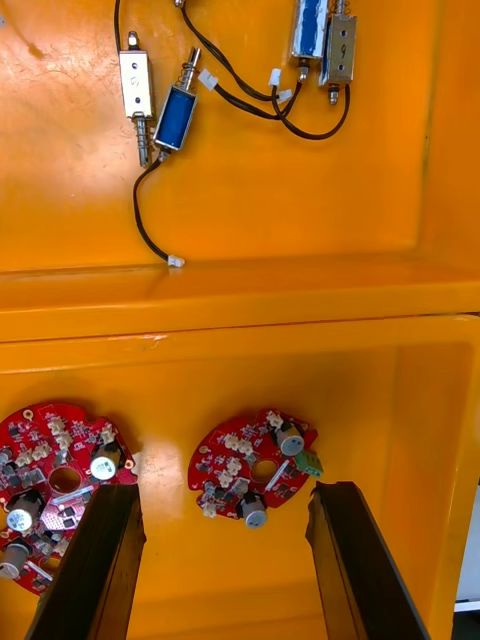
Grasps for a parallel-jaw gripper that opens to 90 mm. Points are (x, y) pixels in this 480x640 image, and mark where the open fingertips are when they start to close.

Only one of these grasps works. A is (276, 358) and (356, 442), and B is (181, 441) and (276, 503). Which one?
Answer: B

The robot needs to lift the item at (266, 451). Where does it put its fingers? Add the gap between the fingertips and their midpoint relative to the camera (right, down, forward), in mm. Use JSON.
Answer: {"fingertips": [[195, 424], [278, 500]], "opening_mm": 89, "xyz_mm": [6, 107, 273]}

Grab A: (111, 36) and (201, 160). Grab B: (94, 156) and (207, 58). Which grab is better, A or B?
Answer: A

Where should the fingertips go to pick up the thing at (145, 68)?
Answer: [[106, 33], [189, 174]]

